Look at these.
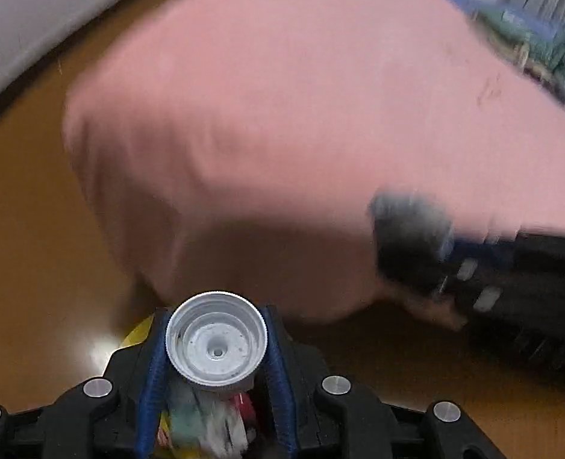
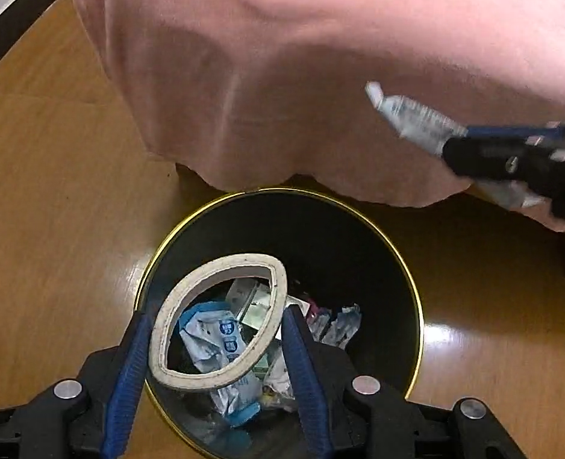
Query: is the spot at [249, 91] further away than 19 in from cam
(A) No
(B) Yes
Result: A
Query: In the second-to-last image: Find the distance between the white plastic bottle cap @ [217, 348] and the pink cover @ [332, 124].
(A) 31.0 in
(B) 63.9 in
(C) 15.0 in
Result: C
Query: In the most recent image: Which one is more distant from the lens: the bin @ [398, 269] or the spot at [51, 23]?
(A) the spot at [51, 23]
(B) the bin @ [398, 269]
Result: A
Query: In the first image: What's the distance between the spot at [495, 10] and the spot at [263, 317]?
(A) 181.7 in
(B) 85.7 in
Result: B
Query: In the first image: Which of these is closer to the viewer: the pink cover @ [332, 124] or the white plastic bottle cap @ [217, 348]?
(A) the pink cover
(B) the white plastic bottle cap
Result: B
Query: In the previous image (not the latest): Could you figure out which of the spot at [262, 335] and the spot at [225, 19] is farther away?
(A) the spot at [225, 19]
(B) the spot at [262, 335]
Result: A
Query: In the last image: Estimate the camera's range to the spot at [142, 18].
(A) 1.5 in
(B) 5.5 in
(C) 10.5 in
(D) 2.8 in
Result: C
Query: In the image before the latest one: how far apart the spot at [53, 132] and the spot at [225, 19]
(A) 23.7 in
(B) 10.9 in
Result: A
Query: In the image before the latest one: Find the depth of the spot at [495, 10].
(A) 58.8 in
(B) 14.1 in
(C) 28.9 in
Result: A
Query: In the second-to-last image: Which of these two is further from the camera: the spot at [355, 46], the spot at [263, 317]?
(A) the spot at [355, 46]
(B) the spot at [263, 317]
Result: A
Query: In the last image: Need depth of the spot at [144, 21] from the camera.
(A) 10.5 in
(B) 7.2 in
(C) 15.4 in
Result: A
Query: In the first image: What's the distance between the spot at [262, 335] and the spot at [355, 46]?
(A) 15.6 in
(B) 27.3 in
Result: B
